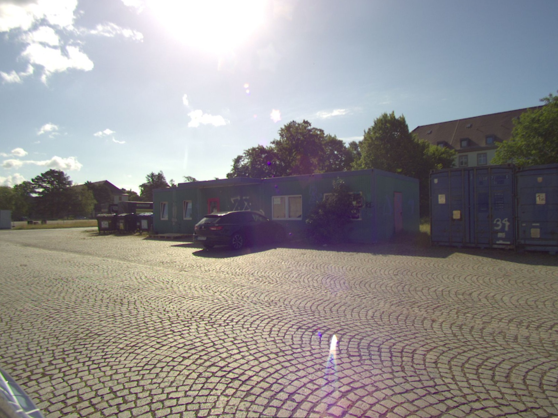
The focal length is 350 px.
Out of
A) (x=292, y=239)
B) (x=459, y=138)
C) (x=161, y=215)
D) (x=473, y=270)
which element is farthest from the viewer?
(x=459, y=138)

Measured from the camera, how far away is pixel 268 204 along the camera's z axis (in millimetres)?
17360

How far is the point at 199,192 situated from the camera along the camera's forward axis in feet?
67.4

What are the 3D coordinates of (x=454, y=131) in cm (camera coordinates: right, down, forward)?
(3459, -1487, 6834)

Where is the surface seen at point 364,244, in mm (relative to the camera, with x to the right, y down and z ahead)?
(3254, 1306, 13243)

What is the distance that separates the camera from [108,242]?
1839 cm

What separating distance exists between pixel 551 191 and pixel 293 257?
303 inches

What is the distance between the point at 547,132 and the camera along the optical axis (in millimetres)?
24977

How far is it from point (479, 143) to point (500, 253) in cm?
6117

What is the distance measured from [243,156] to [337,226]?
3373cm

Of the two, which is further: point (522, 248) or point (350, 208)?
point (350, 208)

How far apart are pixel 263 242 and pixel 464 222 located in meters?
7.77

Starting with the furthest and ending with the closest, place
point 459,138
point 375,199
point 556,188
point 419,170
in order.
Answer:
point 459,138, point 419,170, point 375,199, point 556,188

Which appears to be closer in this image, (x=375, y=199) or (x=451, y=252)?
(x=451, y=252)

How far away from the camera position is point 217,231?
12.6m

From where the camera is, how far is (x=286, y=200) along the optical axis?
16.7 m

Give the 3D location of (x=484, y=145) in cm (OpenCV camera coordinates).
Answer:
(3563, -1066, 6022)

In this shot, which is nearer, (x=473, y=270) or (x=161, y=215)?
(x=473, y=270)

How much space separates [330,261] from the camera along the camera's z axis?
9.40m

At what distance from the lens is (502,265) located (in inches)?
317

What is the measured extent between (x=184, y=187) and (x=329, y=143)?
55.9m

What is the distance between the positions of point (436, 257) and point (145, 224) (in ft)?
66.4

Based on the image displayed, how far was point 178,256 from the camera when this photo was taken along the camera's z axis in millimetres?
11676
